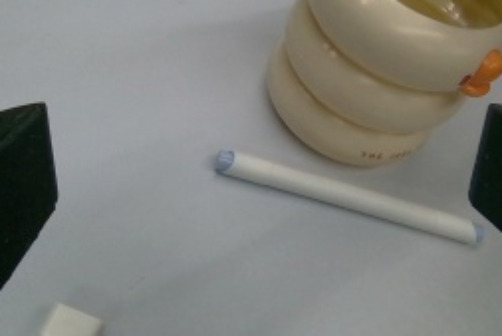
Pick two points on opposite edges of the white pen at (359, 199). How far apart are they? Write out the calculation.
Real size ≈ 14.6 cm
Endpoints: (216, 159), (484, 235)
Size in pixels = √((484 - 216)² + (235 - 159)²) = 279 px
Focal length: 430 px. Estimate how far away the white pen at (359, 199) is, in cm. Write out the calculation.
Depth = focal length · real size / size in pixels = 430 · 14.6 / 279 = 22.5 cm
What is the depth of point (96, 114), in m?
0.23
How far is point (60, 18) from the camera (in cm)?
26.0
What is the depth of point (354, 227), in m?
0.22
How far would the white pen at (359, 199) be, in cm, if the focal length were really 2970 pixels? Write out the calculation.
Depth = focal length · real size / size in pixels = 2970 · 14.6 / 279 = 155.4 cm
